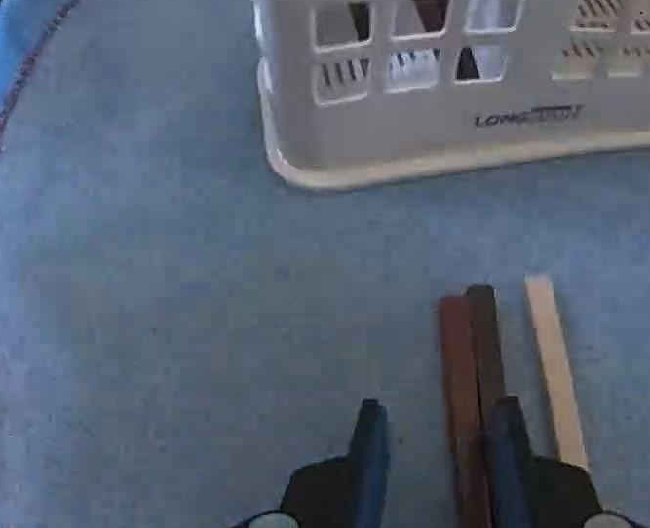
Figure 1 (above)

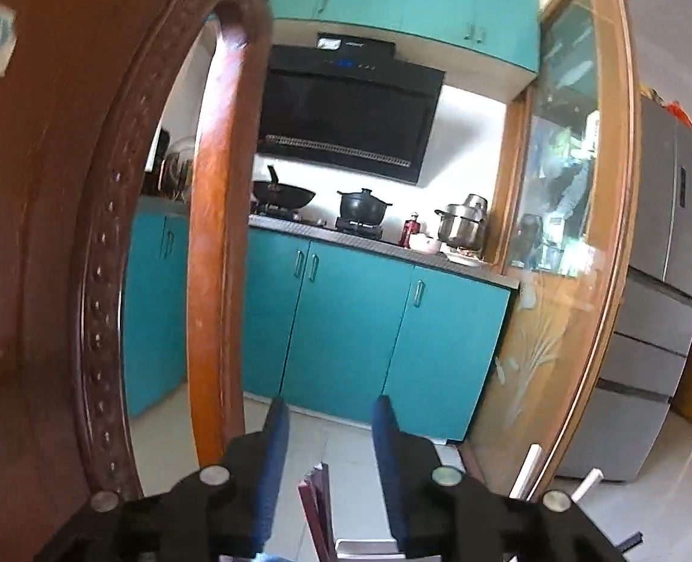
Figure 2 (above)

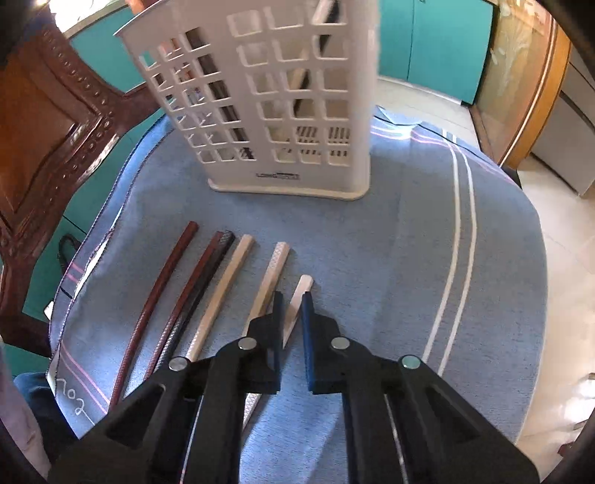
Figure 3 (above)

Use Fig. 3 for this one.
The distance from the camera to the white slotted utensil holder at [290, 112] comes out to 107 millimetres.
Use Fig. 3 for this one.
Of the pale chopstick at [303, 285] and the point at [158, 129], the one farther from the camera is the point at [158, 129].
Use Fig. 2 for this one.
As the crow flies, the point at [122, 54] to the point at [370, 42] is 1804 millimetres.
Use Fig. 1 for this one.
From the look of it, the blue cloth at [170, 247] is 152 millimetres from the camera.
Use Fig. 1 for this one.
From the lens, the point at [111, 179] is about 158 millimetres away.
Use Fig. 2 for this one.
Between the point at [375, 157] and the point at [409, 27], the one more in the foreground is the point at [409, 27].
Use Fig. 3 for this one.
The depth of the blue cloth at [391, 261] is 131 millimetres.
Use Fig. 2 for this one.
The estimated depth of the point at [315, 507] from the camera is 172 millimetres.
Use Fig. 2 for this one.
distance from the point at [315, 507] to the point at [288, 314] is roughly 1313 millimetres
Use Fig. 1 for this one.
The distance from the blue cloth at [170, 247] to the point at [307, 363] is 47 millimetres.
